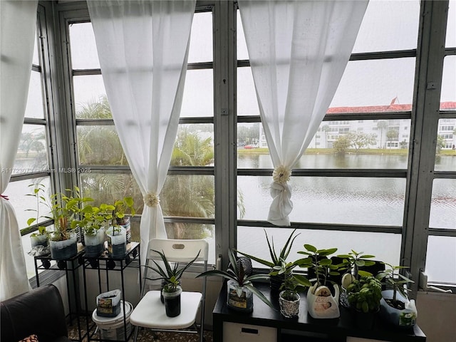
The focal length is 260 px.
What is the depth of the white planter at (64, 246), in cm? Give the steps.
Opposite edges: (67, 233), (67, 259)
Physical size ≈ 18.4 cm
Size in the image = 259 − 233 = 26 px
Distance = focal length × physical size ÷ size in the image = 260 × 18.4 ÷ 26 = 184.0 cm
